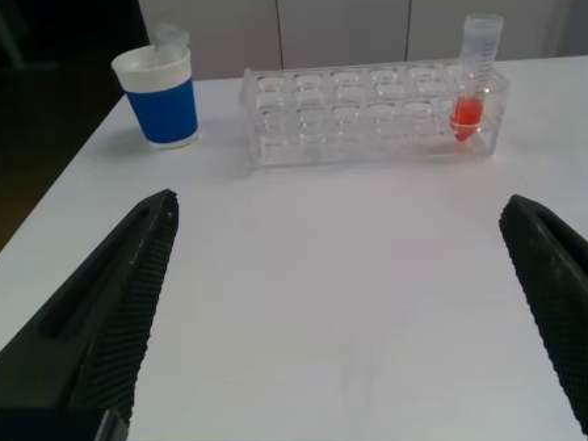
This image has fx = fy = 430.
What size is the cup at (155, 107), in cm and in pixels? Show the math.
Real size: about 11.0 cm
Opposite edges: (149, 46), (160, 147)
Apparent size = sqrt((160 - 149)^2 + (147 - 46)^2) = 102 px
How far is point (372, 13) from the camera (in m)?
1.270
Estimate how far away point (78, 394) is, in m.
0.067
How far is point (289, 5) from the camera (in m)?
1.261
